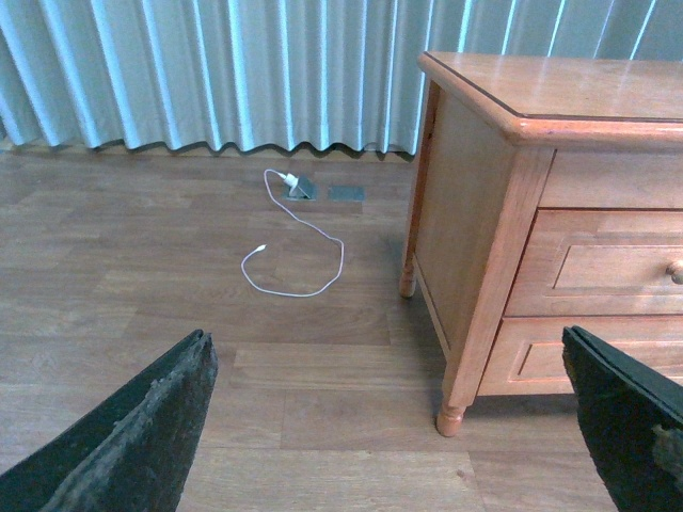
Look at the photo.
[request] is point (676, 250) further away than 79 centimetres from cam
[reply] no
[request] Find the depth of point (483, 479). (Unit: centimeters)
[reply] 63.5 centimetres
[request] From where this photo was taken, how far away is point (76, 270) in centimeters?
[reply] 107.6 centimetres
